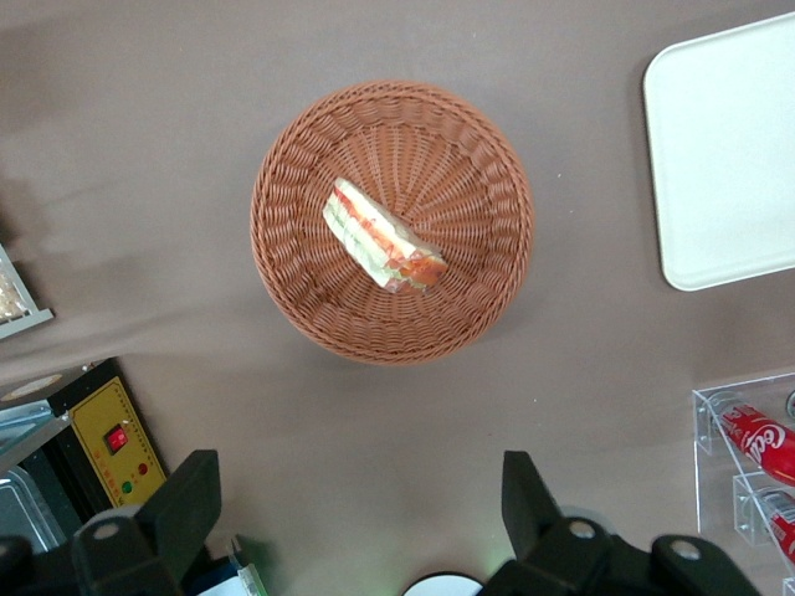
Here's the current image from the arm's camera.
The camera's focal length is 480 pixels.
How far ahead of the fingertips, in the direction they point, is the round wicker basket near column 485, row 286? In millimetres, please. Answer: around 381 millimetres
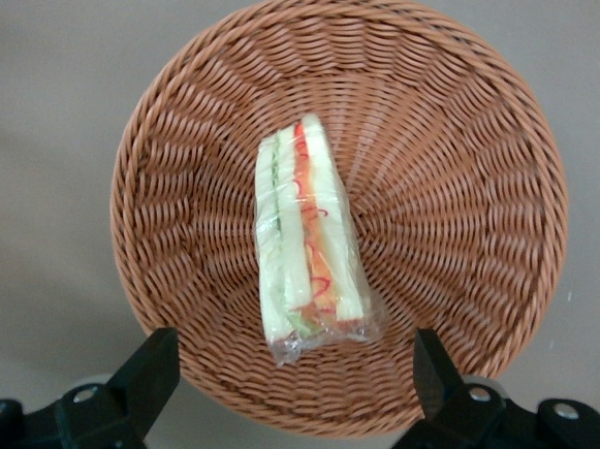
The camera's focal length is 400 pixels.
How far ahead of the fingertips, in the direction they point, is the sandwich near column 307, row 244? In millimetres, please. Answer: around 48 millimetres
